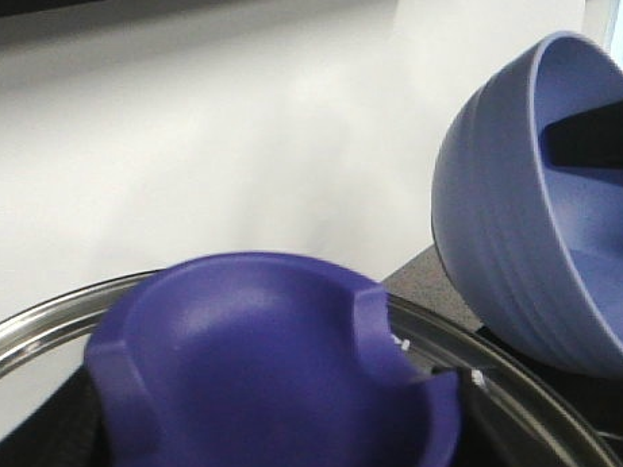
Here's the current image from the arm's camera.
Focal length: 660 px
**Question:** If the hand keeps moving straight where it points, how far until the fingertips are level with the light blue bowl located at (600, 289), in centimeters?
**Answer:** approx. 18.2cm

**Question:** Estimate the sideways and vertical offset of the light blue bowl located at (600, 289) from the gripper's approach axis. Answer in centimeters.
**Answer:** 15.4cm to the right, then 6.7cm down

